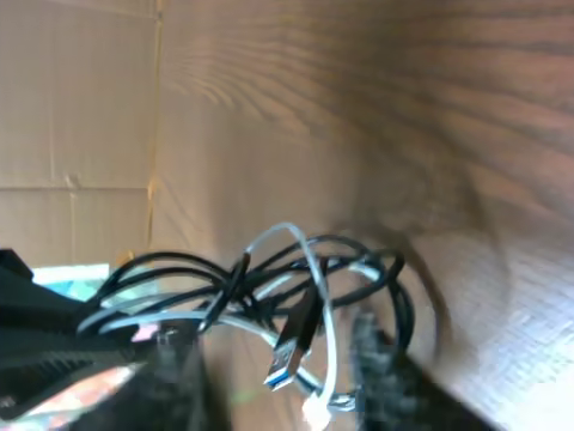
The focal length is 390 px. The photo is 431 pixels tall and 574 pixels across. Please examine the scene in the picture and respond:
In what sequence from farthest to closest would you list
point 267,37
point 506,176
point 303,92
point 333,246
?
point 267,37 > point 303,92 > point 333,246 > point 506,176

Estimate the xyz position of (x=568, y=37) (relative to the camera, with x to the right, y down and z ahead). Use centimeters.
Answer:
(9.8, -6.2, 14.0)

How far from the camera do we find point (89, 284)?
3.024 ft

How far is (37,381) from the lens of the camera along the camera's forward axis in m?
0.172

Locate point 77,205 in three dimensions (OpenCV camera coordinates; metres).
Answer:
(-0.472, -0.023, 0.844)

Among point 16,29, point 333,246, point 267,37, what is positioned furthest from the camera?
point 16,29

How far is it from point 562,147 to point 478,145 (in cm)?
3.3

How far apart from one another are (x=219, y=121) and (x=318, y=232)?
0.836 feet

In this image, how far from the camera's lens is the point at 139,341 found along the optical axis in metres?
0.173

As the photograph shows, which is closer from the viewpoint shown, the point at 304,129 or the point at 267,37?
the point at 304,129

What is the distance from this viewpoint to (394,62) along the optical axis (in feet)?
0.702

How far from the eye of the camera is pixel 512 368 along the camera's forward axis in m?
0.161

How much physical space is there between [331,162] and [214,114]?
27.0 cm

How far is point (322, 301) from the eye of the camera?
162 millimetres

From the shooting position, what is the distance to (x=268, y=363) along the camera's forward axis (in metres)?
0.367

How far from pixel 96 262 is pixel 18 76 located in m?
0.435

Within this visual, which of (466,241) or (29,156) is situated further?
(29,156)

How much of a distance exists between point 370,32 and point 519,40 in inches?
3.72

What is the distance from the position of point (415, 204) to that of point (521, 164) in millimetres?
56

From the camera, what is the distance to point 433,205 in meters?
0.193

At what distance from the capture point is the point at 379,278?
0.728ft

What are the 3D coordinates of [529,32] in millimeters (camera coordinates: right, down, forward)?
(92, -70, 151)

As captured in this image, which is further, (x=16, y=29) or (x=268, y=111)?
(x=16, y=29)
